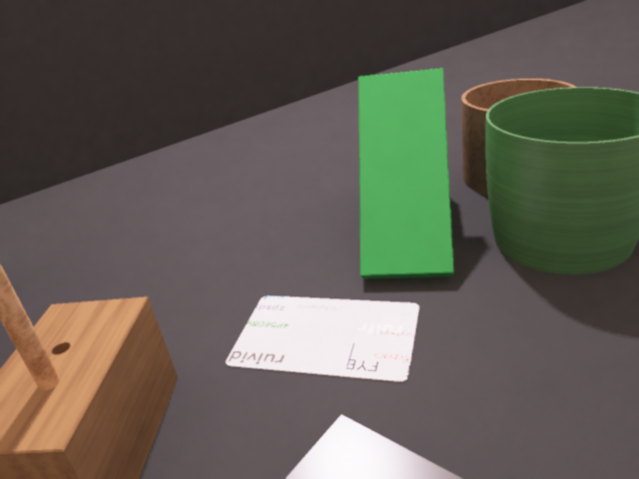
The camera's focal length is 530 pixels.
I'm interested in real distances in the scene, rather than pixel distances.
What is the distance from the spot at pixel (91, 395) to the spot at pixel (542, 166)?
21.2 centimetres.
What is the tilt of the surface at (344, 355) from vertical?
90 deg.
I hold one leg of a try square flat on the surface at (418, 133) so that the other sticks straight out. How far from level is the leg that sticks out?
45 deg.
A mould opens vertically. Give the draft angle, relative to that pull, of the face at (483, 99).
1 deg.
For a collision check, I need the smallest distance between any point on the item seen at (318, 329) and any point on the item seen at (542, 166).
6.4 centimetres.
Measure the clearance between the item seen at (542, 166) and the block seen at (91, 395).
18.0 centimetres.
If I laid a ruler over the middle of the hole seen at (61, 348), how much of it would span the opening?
0.7 centimetres.
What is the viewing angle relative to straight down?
60 deg.
